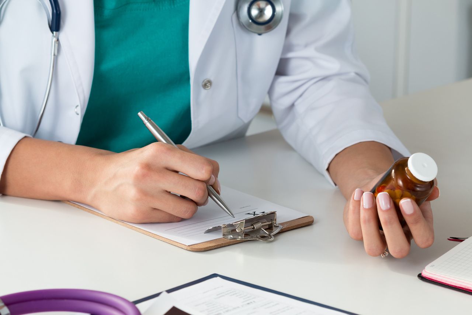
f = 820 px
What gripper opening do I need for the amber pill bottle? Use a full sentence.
The breadth of the amber pill bottle is about 4.0 cm.
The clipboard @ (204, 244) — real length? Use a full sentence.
The longest measurement of the clipboard @ (204, 244) is around 22.1 cm.
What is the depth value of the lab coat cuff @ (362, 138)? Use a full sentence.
In camera coordinates, the lab coat cuff @ (362, 138) has a depth of 90.9 cm.
